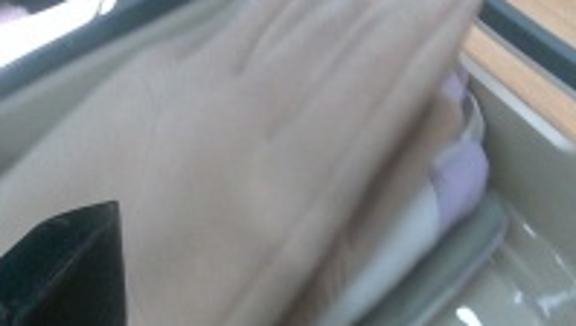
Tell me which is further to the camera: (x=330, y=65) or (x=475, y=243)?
(x=475, y=243)

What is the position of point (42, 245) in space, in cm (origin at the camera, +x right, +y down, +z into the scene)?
(-3.1, 1.0, 7.9)

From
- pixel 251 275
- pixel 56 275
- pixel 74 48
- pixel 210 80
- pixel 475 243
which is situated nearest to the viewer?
pixel 56 275

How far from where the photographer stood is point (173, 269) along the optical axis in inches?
6.60

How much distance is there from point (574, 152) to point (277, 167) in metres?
0.11

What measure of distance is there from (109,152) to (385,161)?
0.08 meters

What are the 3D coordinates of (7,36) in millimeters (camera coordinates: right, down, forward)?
(-528, -236, 1215)

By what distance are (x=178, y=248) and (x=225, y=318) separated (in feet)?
0.07

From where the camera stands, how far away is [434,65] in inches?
6.79

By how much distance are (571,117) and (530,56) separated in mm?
29

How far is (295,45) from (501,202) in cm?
10.5

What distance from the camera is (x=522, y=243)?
0.25 meters

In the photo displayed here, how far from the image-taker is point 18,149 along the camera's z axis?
0.25 metres

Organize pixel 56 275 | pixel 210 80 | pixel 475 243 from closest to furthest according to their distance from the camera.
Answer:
pixel 56 275 → pixel 210 80 → pixel 475 243

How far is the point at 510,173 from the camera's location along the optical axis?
0.25m

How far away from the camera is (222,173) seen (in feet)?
0.57

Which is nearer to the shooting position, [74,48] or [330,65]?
[330,65]

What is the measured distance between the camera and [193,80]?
0.19 meters

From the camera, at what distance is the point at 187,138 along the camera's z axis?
7.04 inches

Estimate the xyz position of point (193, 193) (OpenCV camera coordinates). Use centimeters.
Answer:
(-2.6, 0.9, 17.3)

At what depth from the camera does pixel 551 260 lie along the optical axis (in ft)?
0.80

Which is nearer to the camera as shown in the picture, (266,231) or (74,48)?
(266,231)

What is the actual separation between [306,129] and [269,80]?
0.065 feet
